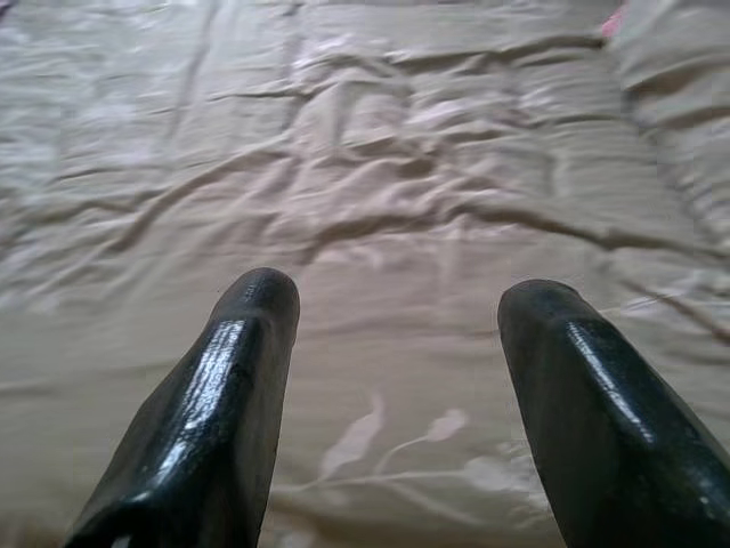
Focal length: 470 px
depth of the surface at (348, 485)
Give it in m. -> Maybe 0.295m.
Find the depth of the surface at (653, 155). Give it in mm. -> Approximately 494mm.
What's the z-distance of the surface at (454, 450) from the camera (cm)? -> 30.6cm.
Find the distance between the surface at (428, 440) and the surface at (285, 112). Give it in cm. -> Close to 43.2cm.
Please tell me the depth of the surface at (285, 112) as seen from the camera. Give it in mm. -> About 574mm from the camera.
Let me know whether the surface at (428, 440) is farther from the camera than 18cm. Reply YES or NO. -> YES.
